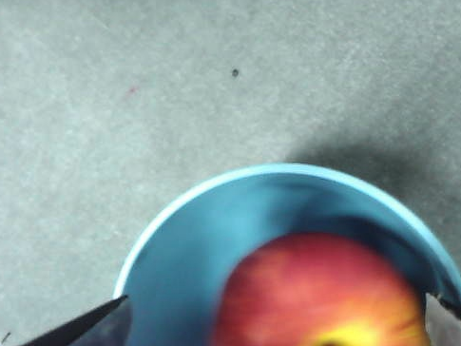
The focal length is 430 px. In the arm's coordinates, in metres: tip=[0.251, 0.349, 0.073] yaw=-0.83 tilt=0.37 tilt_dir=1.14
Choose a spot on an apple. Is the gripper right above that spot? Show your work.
Apple: pixel (318, 341)
Spot straight below the gripper: (284, 306)
Offset right in the picture ≈ 0.010 m
Offset up in the picture ≈ -0.009 m
Picture right, in the arm's axes = (cos(yaw), sin(yaw)) = (cos(-0.83), sin(-0.83)) = (0.675, -0.738)
Picture up, in the arm's axes = (-sin(yaw), cos(yaw)) = (0.738, 0.675)
Move = offset right * picture right + offset up * picture up = 0.010 * (0.675, -0.738) + (-0.009) * (0.738, 0.675) = (0.000, -0.013) m
New position = tip + move = (0.251, 0.349) + (0.000, -0.013) = (0.251, 0.336) m
Length of the move = sqrt(0.000^2 + (-0.013)^2) = 0.013 m
Lined up (within 0.02 m)? 0.013 < 0.02, so yes
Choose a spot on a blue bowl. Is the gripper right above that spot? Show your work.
Blue bowl: pixel (181, 260)
Spot straight below the gripper: (284, 306)
Offset right in the picture ≈ -0.045 m
Offset up in the picture ≈ 0.010 m
Picture right, in the arm's axes = (cos(yaw), sin(yaw)) = (cos(-0.83), sin(-0.83)) = (0.675, -0.738)
Picture up, in the arm's axes = (-sin(yaw), cos(yaw)) = (0.738, 0.675)
Move = offset right * picture right + offset up * picture up = -0.045 * (0.675, -0.738) + 0.010 * (0.738, 0.675) = (-0.023, 0.040) m
New position = tip + move = (0.251, 0.349) + (-0.023, 0.040) = (0.228, 0.389) m
Length of the move = sqrt((-0.023)^2 + 0.040^2) = 0.046 m
Lined up (within 0.02 m)? 0.046 >= 0.02, so no
